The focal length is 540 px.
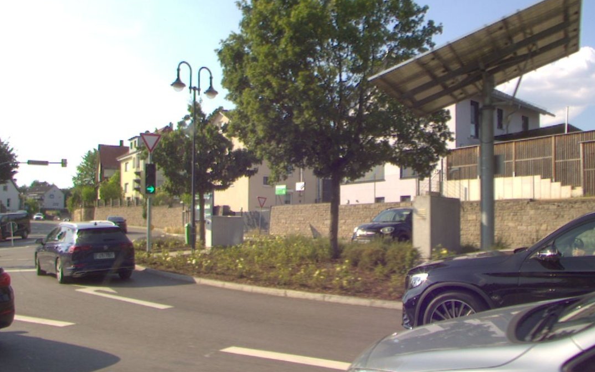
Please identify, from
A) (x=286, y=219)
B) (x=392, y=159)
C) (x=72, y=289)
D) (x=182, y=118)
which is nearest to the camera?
(x=72, y=289)

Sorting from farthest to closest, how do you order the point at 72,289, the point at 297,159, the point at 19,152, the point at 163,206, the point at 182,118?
the point at 163,206 > the point at 19,152 > the point at 182,118 > the point at 297,159 > the point at 72,289

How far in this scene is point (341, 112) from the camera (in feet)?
51.2

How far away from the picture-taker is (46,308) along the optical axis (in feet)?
31.5

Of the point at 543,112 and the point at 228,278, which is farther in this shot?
the point at 543,112

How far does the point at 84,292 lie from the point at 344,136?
6.95 meters

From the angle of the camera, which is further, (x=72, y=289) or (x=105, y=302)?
(x=72, y=289)

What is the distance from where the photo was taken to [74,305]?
9.90 m

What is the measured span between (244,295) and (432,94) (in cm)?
620

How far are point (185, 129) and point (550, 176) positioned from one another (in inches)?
713

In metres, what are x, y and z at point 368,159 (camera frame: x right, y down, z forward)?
(1.89, -0.69, 14.53)

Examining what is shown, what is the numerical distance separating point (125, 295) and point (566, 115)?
25469 millimetres

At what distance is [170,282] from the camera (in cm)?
1320

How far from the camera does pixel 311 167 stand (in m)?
16.1

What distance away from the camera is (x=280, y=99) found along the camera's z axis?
14.1 m

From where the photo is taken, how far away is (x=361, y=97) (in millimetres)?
14641

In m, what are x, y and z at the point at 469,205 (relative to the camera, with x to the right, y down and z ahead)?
(8.58, 0.94, 26.85)

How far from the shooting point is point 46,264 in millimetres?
14560

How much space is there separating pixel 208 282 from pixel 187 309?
10.6 ft

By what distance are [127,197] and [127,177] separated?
266 cm

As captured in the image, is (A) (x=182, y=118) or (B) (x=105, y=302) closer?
(B) (x=105, y=302)

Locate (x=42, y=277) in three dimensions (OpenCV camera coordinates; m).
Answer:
(-6.89, 2.40, 14.83)

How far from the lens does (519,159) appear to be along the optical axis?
2816 cm
